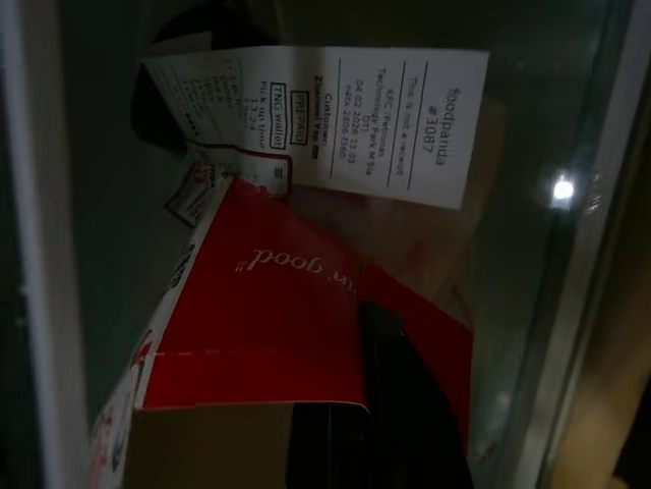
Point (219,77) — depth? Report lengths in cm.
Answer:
13.5 centimeters
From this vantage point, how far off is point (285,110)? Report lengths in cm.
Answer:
13.3 centimeters
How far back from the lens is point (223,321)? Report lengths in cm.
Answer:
8.2 centimeters
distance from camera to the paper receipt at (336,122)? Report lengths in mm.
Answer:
130 millimeters
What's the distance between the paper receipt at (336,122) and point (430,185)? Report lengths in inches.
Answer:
1.4 inches
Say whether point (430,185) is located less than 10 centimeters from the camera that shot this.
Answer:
No
